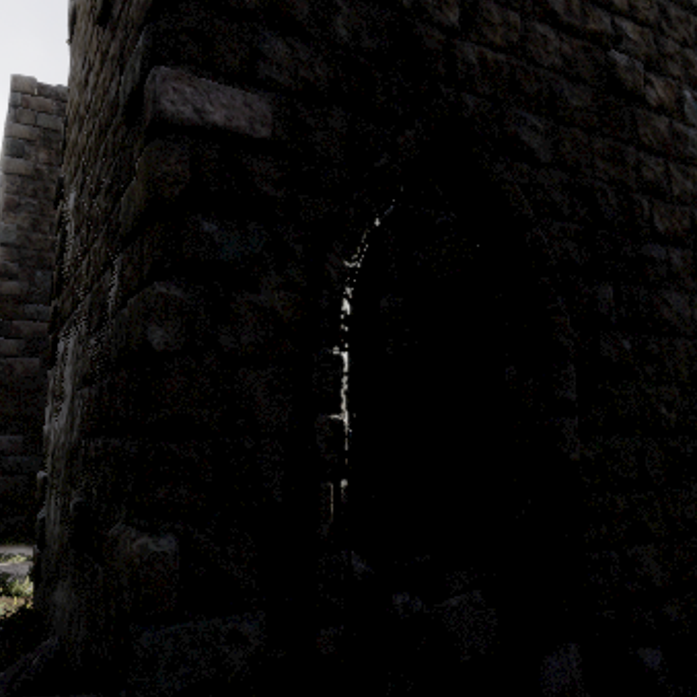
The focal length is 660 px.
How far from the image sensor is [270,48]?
3980mm

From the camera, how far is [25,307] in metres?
15.0

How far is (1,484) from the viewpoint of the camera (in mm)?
14404

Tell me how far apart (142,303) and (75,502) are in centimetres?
234

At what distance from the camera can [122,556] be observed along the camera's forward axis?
139 inches

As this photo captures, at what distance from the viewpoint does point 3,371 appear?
14.7 metres

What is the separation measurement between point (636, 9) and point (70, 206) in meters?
6.23

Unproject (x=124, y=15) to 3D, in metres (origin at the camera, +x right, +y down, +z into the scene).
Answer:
(-1.74, -2.60, 5.11)

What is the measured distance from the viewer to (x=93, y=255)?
5709 mm

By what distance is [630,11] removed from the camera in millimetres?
5829

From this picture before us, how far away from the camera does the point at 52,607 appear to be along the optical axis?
6.45 metres

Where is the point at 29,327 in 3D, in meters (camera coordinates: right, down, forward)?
(-7.09, -0.50, 15.00)

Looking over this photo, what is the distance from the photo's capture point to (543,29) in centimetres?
522

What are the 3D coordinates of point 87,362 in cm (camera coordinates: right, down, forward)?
(-213, 10, 550)
